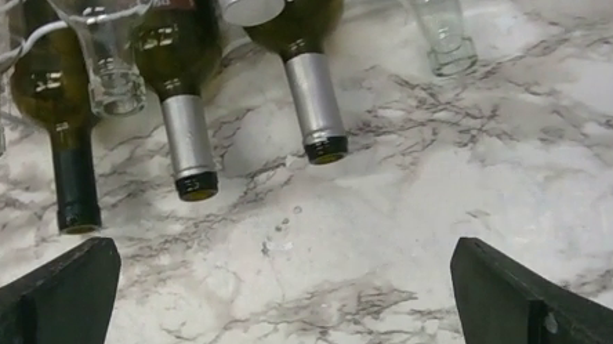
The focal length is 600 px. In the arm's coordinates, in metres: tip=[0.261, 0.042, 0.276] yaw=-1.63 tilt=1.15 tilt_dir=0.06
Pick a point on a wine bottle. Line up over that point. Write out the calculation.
Wine bottle: pixel (177, 46)
Going straight down, the gripper lands at: (409, 304)
Offset right in the picture ~ -0.139 m
Offset up in the picture ~ 0.170 m
Picture right, in the arm's axes = (cos(yaw), sin(yaw)) = (cos(-1.63), sin(-1.63)) = (-0.059, -0.998)
Picture up, in the arm's axes = (-sin(yaw), cos(yaw)) = (0.998, -0.059)
Move = offset right * picture right + offset up * picture up = -0.139 * (-0.059, -0.998) + 0.170 * (0.998, -0.059) = (0.178, 0.129) m
New position = tip + move = (0.261, 0.042) + (0.178, 0.129) = (0.439, 0.171) m
Length of the move = sqrt(0.178**2 + 0.129**2) = 0.220 m
Lined up to begin with (within 0.02 m)? 0.220 >= 0.02, so no
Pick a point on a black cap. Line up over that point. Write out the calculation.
Black cap: pixel (196, 188)
Going straight down, the gripper lands at: (409, 304)
Offset right in the picture ~ -0.128 m
Offset up in the picture ~ 0.074 m
Picture right, in the arm's axes = (cos(yaw), sin(yaw)) = (cos(-1.63), sin(-1.63)) = (-0.059, -0.998)
Picture up, in the arm's axes = (-sin(yaw), cos(yaw)) = (0.998, -0.059)
Move = offset right * picture right + offset up * picture up = -0.128 * (-0.059, -0.998) + 0.074 * (0.998, -0.059) = (0.081, 0.123) m
New position = tip + move = (0.261, 0.042) + (0.081, 0.123) = (0.342, 0.165) m
Length of the move = sqrt(0.081**2 + 0.123**2) = 0.147 m
Lined up to begin with (within 0.02 m)? 0.147 >= 0.02, so no
